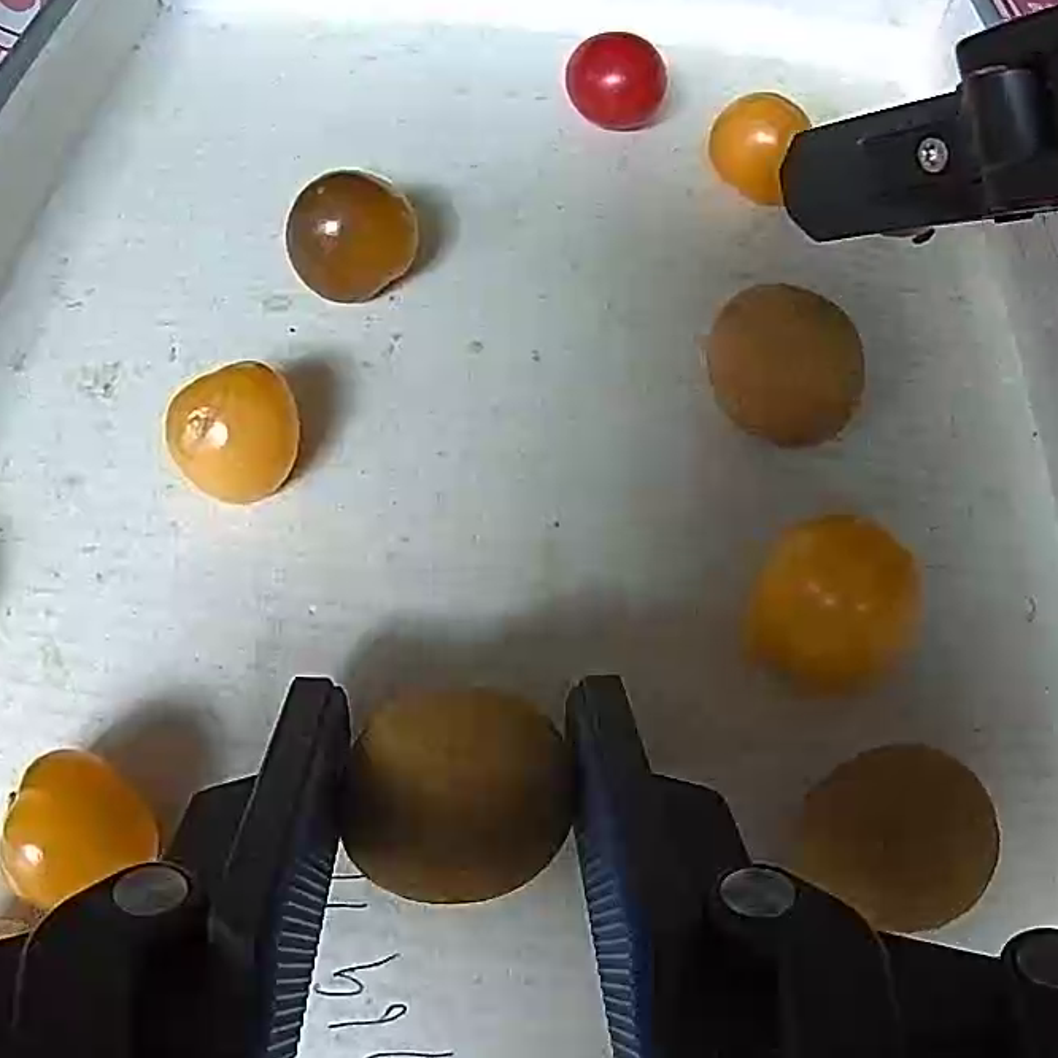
[request] right or left: where does the small orange tomato seen at x=753, y=148 have to go to get to the round brown-green fruit seen at x=456, y=793?
[reply] left
[request] Judging by the image, which way, down or up, should the round brown-green fruit seen at x=456, y=793 go to reach the small orange tomato seen at x=753, y=148?
[reply] up
[request] Is the round brown-green fruit seen at x=456, y=793 a place that the small orange tomato seen at x=753, y=148 reaches by moving closer to the camera or farther from the camera?
[reply] closer
[request] Estimate the width of the round brown-green fruit seen at x=456, y=793: is it below 5 cm? Write 1 for yes and 0 for no.
[reply] 1
